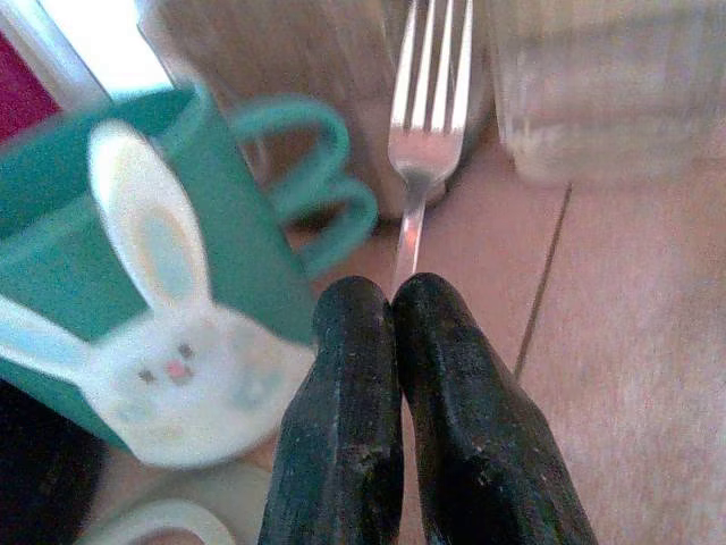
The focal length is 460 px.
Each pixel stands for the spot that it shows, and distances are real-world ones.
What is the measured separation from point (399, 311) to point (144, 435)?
0.071 meters

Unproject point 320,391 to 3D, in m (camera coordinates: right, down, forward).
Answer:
(-0.006, 0.017, 0.064)

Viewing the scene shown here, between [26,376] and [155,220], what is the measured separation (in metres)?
0.050

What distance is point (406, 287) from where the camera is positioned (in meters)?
0.100

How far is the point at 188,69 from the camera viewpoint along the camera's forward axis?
0.533ft

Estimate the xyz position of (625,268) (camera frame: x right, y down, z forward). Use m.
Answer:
(0.086, -0.001, 0.149)

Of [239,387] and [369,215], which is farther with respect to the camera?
[369,215]

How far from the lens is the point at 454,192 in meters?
0.202

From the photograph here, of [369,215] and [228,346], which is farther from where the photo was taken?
[369,215]

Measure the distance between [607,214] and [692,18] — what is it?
0.067 meters

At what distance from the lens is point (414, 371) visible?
7.7cm

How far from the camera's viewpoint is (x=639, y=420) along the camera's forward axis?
0.115 meters

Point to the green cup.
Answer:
[96,278]

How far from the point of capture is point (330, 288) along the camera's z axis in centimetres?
10.3

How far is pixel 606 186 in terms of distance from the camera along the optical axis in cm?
17.9

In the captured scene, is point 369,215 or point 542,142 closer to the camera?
point 369,215

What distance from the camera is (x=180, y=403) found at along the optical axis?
0.104 m

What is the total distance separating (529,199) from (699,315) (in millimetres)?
76
